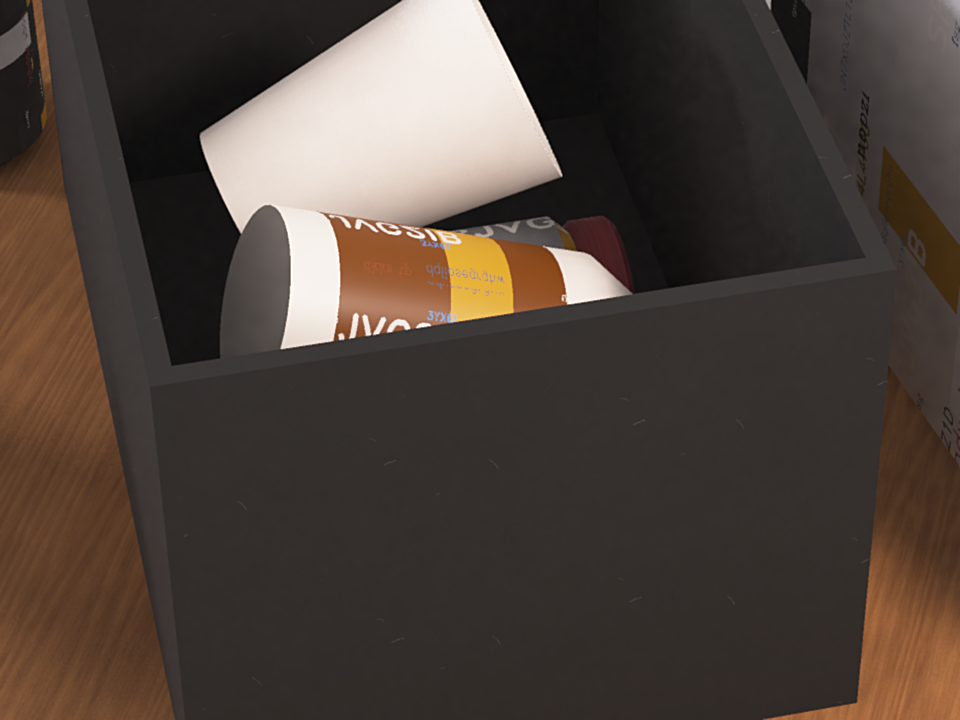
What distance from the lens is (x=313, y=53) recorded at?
46.05 inches

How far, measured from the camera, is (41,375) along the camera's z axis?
1.12 metres

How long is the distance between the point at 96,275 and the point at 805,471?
0.25 meters

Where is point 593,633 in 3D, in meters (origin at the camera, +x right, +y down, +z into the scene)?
(0.032, 0.078, 0.959)

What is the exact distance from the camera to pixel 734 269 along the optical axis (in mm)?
1044

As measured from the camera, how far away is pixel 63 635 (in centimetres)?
102.9

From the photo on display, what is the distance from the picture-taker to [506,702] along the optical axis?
970mm

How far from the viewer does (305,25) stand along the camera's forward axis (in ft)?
3.81

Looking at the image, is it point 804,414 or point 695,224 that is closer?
point 804,414

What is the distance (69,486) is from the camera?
1.08 m

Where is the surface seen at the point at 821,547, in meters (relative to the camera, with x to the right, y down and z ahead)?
(0.097, 0.053, 0.956)

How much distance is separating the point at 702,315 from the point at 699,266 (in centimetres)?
20.6

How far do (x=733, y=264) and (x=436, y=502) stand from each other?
0.577ft

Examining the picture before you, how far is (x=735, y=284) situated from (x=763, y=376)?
1.26 inches

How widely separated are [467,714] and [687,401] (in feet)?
0.41

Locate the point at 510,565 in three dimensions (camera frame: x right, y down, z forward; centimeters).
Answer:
(0.8, 5.7, 93.3)

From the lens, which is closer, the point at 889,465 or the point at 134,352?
the point at 134,352

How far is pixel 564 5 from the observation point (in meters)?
1.18

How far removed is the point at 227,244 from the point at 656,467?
0.29 m

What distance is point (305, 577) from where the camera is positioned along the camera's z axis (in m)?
0.92
